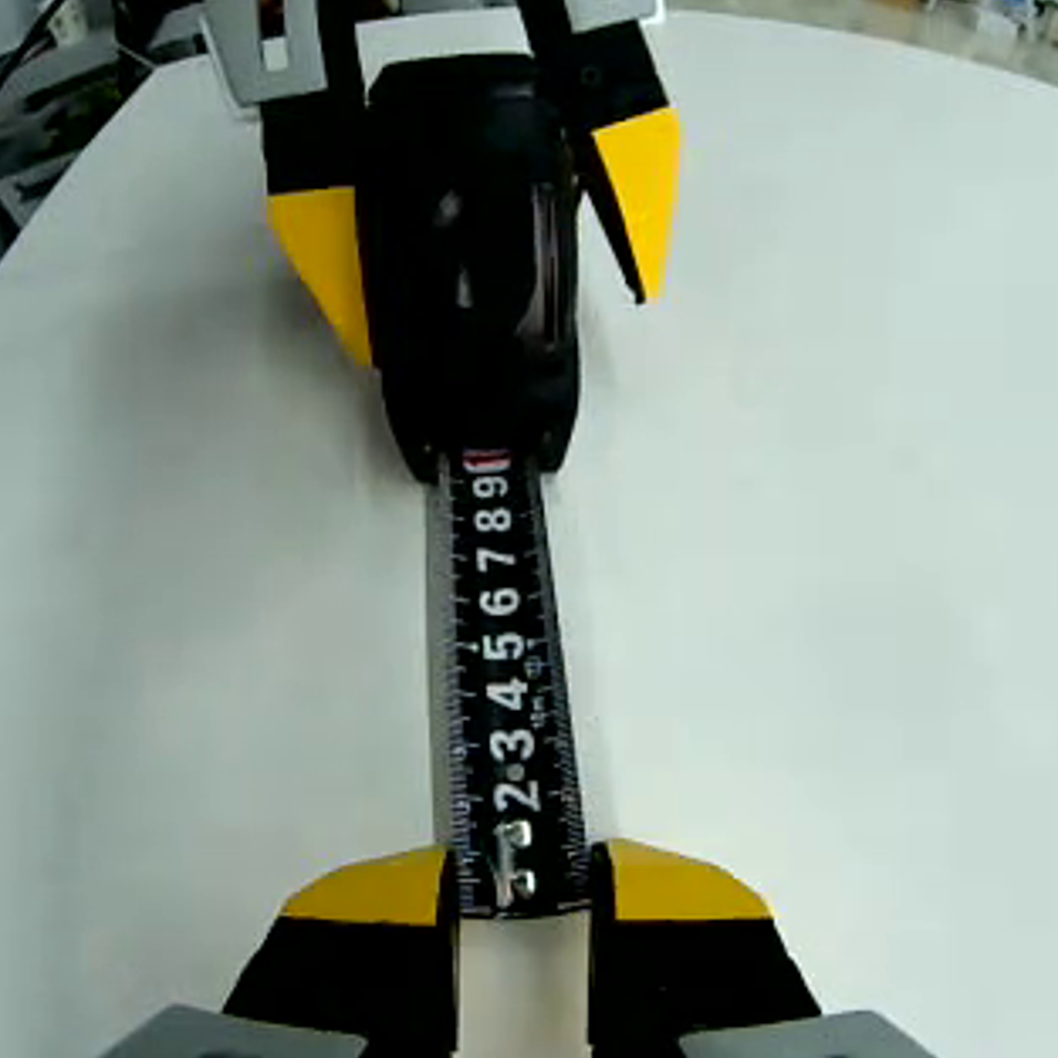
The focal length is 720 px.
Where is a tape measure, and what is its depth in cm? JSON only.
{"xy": [505, 698], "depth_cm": 13.3}
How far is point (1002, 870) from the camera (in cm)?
11.9
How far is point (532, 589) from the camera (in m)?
0.14
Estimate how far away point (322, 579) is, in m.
0.16
